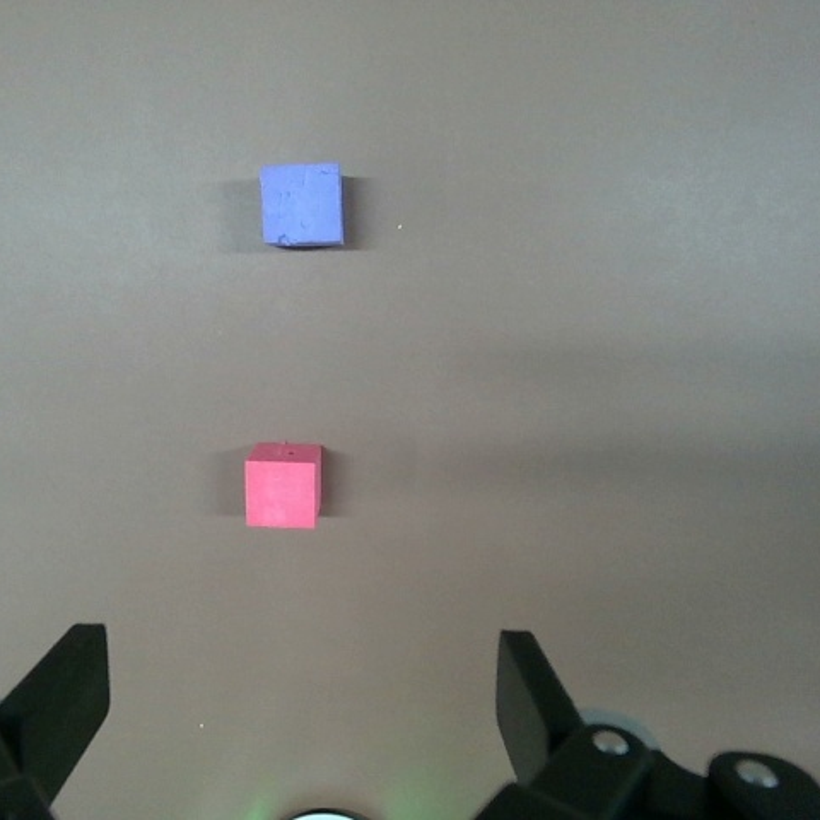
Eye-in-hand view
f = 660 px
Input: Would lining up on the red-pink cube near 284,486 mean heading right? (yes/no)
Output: no
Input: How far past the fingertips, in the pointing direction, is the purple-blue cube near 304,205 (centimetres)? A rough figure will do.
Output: 37 cm
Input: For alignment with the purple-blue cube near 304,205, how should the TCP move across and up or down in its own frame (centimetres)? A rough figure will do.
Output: left: 2 cm, then up: 20 cm
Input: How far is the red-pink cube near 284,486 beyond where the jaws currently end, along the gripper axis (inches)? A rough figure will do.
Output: 16 in
